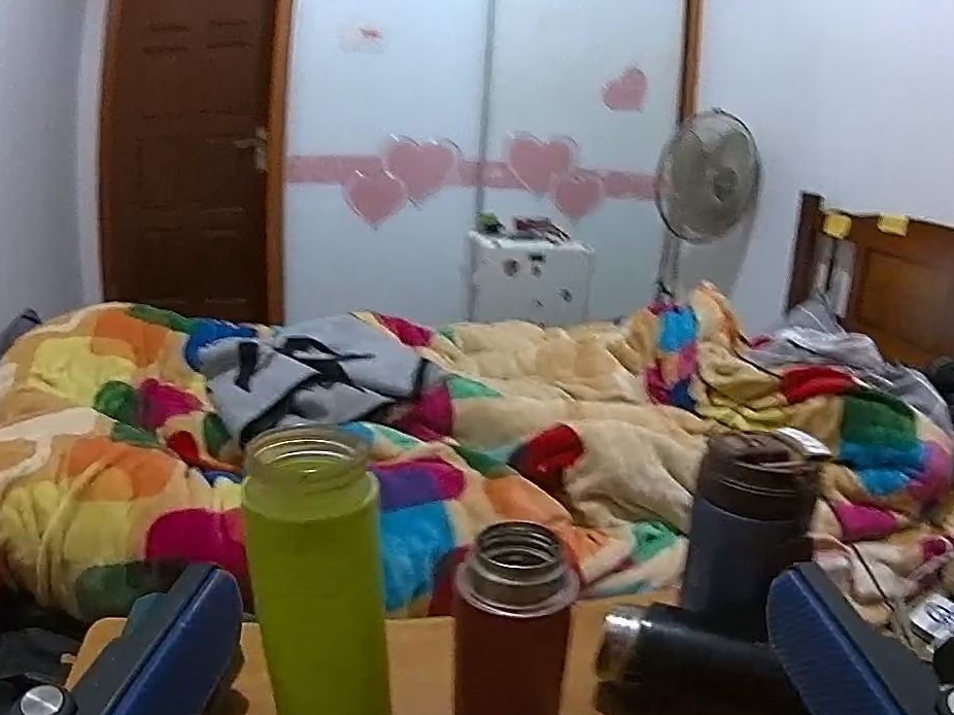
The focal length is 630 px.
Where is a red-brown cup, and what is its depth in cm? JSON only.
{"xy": [513, 640], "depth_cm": 28.1}
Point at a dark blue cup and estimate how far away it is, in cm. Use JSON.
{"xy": [753, 537], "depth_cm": 34.3}
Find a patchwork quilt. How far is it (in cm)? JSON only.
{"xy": [114, 465], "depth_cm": 56.4}
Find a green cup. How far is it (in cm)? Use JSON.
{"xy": [317, 599], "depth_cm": 25.5}
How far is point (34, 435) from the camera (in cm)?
58.1
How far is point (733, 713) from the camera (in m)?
0.313
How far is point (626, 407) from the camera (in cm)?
96.5
